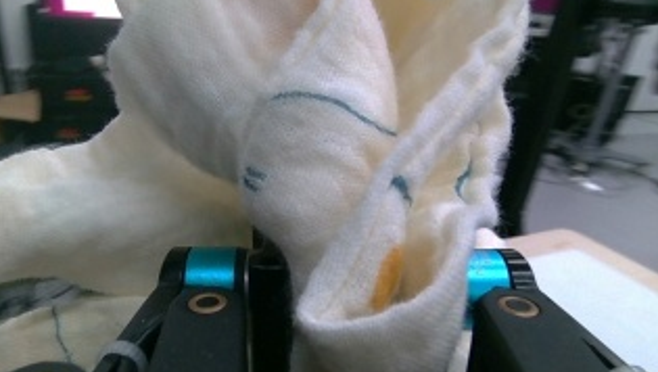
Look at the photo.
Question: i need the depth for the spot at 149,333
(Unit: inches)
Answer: 2.7

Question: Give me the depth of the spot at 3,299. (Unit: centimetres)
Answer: 30.9

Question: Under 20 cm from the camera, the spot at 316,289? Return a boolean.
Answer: True

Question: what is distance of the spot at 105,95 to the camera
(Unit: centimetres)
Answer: 244.2

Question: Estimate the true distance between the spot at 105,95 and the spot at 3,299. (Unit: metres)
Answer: 2.428

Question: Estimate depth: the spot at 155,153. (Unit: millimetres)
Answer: 100

